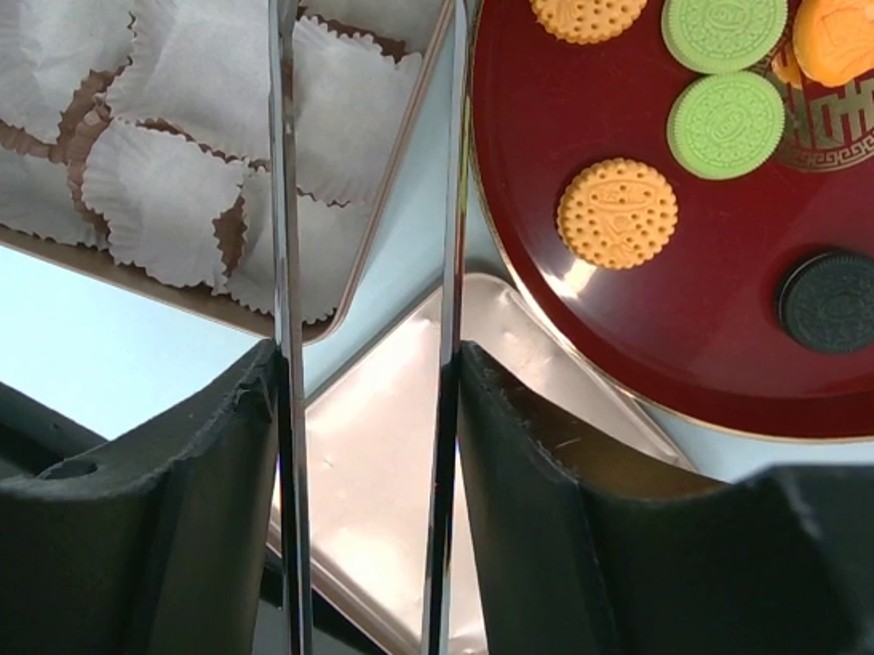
Q: In the camera's view, which direction should the gripper travel to get farther from the orange fish-shaped cookie at (836,21), right or left?
A: left
Q: Which half of the photo could be discarded by mistake without losing the part of the red plate at (683,328), left or right?
A: left
